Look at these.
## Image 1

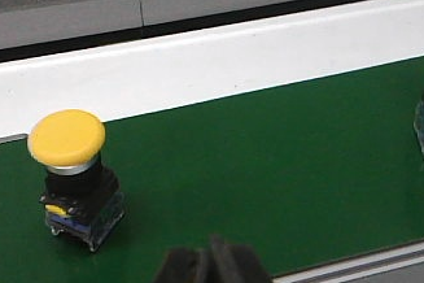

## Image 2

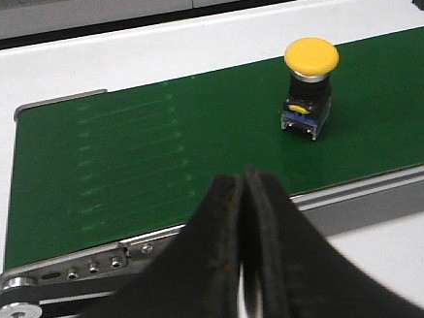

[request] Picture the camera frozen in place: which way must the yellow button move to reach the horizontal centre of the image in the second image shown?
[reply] left
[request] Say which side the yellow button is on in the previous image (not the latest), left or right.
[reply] left
